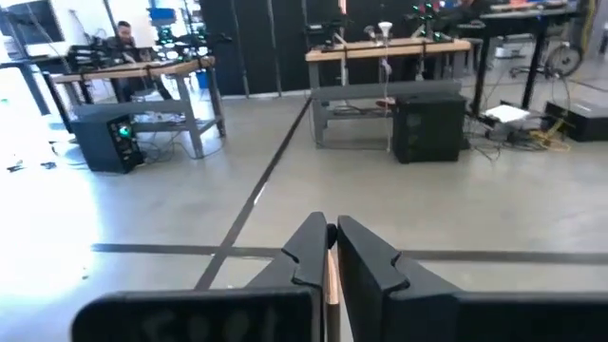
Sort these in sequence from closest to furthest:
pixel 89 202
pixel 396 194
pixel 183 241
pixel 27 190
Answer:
pixel 183 241 → pixel 396 194 → pixel 89 202 → pixel 27 190

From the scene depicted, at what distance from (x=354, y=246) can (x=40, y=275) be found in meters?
2.124

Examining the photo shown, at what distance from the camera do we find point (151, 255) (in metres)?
1.658

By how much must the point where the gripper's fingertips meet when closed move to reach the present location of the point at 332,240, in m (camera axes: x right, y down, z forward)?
(-0.002, 0.004, -0.005)

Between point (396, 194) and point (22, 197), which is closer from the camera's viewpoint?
point (396, 194)

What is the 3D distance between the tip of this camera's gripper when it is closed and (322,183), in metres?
2.091

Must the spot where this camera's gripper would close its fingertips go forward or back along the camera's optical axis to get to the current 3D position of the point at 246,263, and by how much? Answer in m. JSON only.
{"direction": "forward", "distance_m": 1.431}

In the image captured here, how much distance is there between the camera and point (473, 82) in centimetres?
306.7

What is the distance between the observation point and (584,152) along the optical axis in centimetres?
224.9

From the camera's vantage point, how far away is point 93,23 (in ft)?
10.014

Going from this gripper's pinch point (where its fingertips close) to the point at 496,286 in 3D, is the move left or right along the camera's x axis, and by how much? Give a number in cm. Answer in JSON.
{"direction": "right", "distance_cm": 78.6}

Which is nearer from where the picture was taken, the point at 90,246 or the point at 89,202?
the point at 90,246

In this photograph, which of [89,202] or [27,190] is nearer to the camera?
[89,202]

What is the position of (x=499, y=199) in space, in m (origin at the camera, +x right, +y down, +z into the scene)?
(1.155, 0.151, 1.832)

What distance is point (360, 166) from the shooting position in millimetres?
2392

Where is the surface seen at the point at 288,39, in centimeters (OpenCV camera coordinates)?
(-26.0, -190.3, 434.4)

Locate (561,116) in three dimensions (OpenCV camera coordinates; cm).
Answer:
(214.5, -48.3, 255.7)

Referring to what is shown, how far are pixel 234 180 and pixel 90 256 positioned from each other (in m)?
1.032

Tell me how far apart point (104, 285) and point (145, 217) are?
59.5 cm

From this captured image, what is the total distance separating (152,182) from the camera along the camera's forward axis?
8.099 ft

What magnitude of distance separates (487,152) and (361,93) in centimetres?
109.6

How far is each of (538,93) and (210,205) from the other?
3539mm

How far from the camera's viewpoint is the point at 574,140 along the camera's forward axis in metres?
2.441

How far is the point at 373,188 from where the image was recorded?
2.079 m

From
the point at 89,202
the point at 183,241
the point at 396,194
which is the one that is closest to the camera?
the point at 183,241

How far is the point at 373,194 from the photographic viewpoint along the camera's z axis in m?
2.017

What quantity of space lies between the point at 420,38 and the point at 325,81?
867 mm
